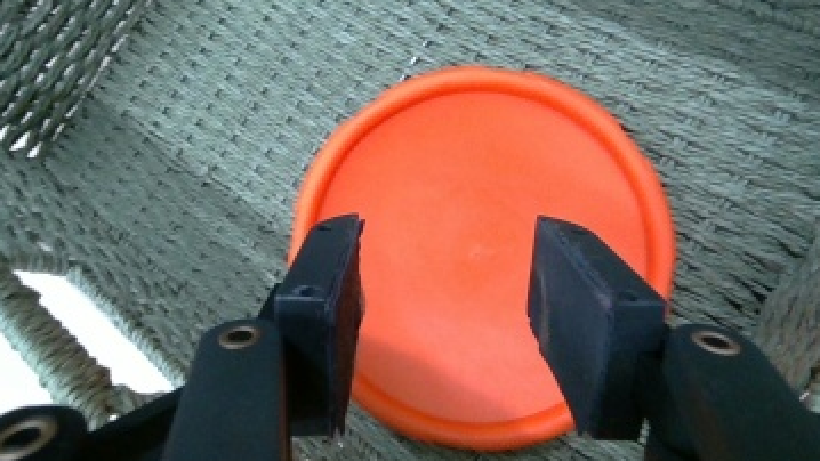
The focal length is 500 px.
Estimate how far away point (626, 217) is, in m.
0.194
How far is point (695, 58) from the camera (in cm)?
21.3
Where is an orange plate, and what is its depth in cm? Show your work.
Location: (483, 149)
Endpoints: (363, 408), (582, 96)
Apparent size = √((582 − 363)² + (408 − 96)²) = 381 px
Actual size ≈ 15.4 cm
Depth = focal length × actual size / apparent size = 500 × 15.4 / 381 = 20.2 cm
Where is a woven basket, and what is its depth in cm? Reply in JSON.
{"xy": [135, 87], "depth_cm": 31.0}
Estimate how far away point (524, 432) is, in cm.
18.5
